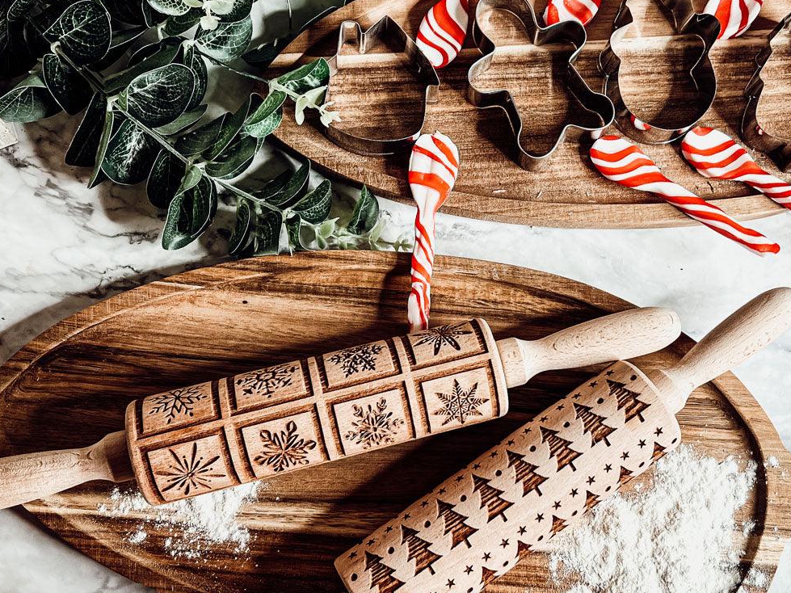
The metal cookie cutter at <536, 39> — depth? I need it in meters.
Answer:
Roughly 0.505 m.
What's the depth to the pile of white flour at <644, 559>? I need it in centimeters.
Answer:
It's roughly 48.5 cm from the lens.
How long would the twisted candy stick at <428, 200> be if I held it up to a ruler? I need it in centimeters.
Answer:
Roughly 9.5 cm.
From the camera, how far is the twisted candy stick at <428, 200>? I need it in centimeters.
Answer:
Around 48.3 cm.
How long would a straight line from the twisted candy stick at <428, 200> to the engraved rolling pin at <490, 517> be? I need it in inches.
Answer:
Roughly 5.9 in.
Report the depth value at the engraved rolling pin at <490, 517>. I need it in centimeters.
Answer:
Roughly 44.3 cm from the viewpoint.
